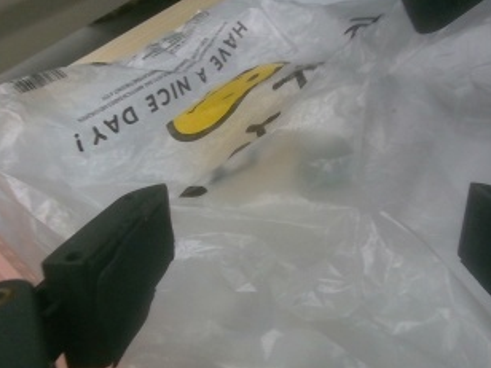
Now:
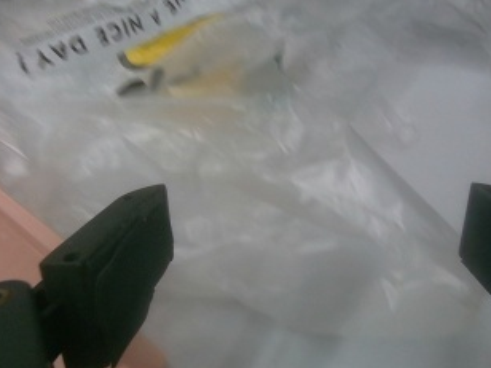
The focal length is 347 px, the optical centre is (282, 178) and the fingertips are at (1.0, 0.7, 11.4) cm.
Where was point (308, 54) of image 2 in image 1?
[363, 123]
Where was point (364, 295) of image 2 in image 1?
out of view
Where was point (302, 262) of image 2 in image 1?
out of view
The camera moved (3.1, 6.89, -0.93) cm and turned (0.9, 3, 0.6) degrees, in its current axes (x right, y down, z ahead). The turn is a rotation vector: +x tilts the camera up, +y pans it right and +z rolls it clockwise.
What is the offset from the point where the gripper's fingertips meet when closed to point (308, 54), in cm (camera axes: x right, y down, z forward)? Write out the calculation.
In image 1: (363, 123)
Lens distortion: small
With the camera's turn undone = (363, 123) rotated by (-0.9, -3, -0.6) degrees = (343, 128)
Parallax in y = 128 − 54 = 74 px
Pixels from centre = 128 − 178 = -50 px
Depth = (focal length × move down − pixels from centre × move ahead) / parallax = (347 × 6.89 − (-50) × (-0.93)) / 74 = (2390.83 − 46.5) / 74 = 2344.33 / 74 = 31.7 cm
Right of the camera = (x − centre x) × depth / focal length = (308 − 282) × 31.7 / 347 = 2.4 cm
Down from the camera = (y − centre y) × depth / focal length = (54 − 178) × 31.7 / 347 = -11.3 cm
Offset = (right, down, depth) − fingertips = (2.4, -11.3, 31.7) − (1.0, 0.7, 11.4) = (1.4, -12.0, 20.3) cm
Between the fingers? no
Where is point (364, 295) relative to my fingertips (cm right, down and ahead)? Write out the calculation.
In image 1: out of view, so can't triangulate
Depth ≈ 18.4 cm
Right of the camera = (x − centre x) × depth / focal length = (364 − 282) × 18.4 / 347 = 4.3 cm
Down from the camera = (y − centre y) × depth / focal length = (295 − 178) × 18.4 / 347 = 6.2 cm
Offset = (right, down, depth) − fingertips = (4.3, 6.2, 18.4) − (1.0, 0.7, 11.4) = (3.3, 5.5, 7.0) cm
Between the fingers? no
